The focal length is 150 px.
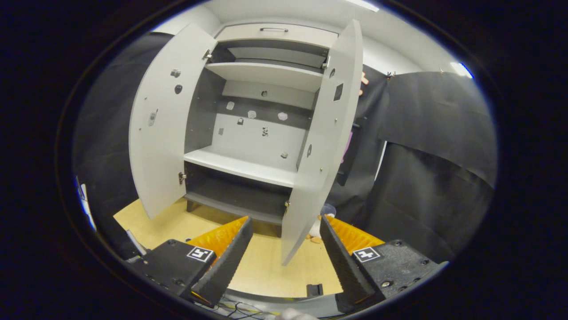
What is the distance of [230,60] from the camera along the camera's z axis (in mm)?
523

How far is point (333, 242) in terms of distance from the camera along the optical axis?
0.096 meters

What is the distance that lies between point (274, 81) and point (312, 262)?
0.976 meters

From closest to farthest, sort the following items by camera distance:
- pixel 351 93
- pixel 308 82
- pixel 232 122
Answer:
1. pixel 351 93
2. pixel 308 82
3. pixel 232 122

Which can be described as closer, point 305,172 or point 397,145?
point 305,172

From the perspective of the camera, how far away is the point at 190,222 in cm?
55.1

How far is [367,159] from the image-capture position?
0.973 meters

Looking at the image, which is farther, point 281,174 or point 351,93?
point 281,174

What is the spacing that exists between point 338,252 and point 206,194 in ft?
2.324

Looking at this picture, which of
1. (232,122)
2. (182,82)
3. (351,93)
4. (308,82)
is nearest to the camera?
(351,93)

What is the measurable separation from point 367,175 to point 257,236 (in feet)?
3.100

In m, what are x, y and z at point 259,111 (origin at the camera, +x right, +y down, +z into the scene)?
(-0.122, -0.290, 0.655)

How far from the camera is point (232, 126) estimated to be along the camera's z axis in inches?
26.82

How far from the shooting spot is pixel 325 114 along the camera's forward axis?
29.9 cm

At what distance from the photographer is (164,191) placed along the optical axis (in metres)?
0.379

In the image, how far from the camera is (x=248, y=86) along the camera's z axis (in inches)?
24.21

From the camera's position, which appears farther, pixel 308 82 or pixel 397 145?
pixel 397 145

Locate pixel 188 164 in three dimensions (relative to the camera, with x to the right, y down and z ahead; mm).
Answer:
(-425, 4, 527)

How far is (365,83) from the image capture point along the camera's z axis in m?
0.809

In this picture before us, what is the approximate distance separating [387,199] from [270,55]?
121.1cm

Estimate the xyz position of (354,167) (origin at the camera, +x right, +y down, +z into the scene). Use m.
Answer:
(0.540, 0.034, 1.007)

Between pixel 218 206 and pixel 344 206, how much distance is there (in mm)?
1000

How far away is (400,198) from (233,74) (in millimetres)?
1228
